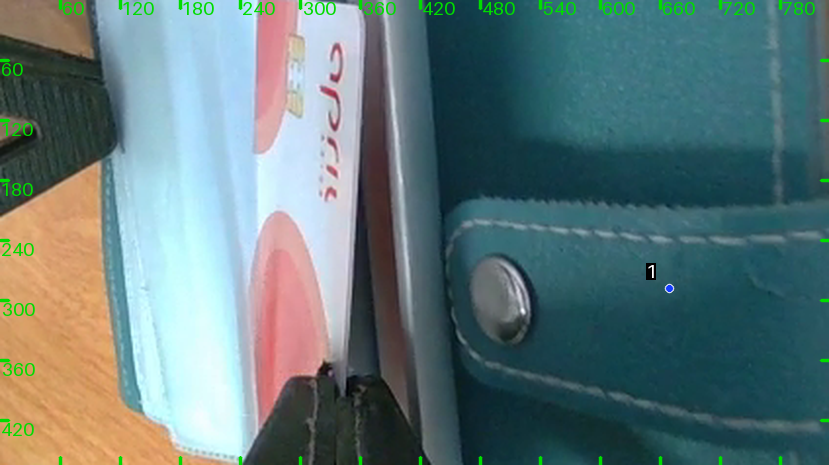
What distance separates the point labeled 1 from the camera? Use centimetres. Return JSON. {"value_cm": 7.0}
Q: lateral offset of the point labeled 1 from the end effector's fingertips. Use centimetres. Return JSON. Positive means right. {"right_cm": 3.1}
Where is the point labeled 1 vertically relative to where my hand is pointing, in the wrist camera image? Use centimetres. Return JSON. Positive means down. {"down_cm": -2.9}
